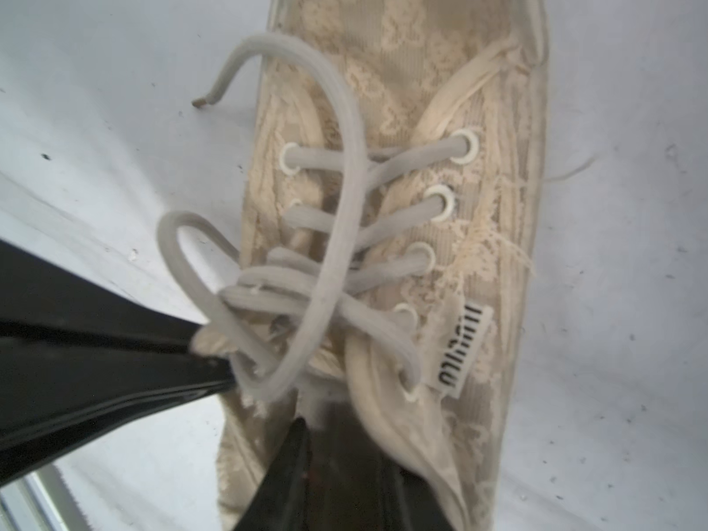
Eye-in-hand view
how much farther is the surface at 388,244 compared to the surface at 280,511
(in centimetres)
2.3 cm

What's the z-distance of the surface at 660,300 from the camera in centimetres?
11.2 cm

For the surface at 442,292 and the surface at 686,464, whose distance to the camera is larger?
the surface at 686,464

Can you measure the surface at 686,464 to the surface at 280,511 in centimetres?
14.5 cm

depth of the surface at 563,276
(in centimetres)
11.8 cm

